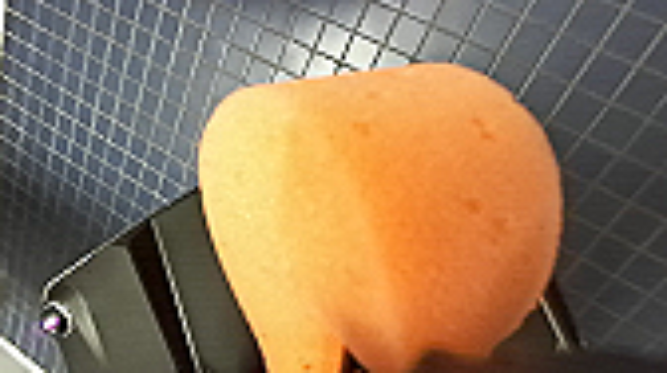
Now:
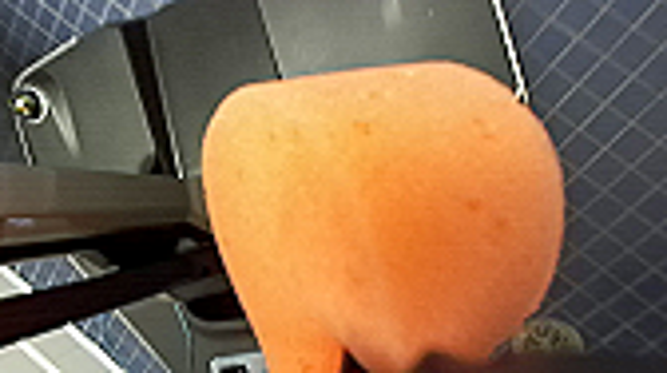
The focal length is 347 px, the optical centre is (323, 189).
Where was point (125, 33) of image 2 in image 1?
[131, 250]
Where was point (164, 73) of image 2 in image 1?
[175, 275]
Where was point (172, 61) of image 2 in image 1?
[180, 263]
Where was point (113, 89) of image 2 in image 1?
[127, 304]
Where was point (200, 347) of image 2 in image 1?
out of view
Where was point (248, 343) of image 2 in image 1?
out of view
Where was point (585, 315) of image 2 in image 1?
out of view
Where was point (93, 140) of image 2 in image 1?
[117, 351]
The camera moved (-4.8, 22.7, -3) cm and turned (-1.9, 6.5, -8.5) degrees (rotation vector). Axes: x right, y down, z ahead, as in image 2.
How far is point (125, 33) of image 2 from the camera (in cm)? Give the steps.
Match in image 1: (131, 250)
Lens distortion: small
With the camera's turn undone = (131, 250) rotated by (1.9, -6.5, 8.5) degrees = (70, 208)
Parallax in y = 208 − 33 = 175 px
Pixels from centre = 208 − 189 = 19 px
Depth = (focal length × move down − pixels from centre × move ahead) / parallax = (347 × 22.7 − 19 × (-3)) / 175 = (7876.9 − (-57)) / 175 = 7933.9 / 175 = 45.3 cm
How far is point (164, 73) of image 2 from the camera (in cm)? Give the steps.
Match in image 1: (175, 275)
Lens distortion: small
With the camera's turn undone = (175, 275) rotated by (1.9, -6.5, 8.5) degrees = (116, 241)
Parallax in y = 241 − 73 = 168 px
Pixels from centre = 241 − 189 = 52 px
Depth = (focal length × move down − pixels from centre × move ahead) / parallax = (347 × 22.7 − 52 × (-3)) / 168 = (7876.9 − (-156)) / 168 = 8032.9 / 168 = 47.8 cm
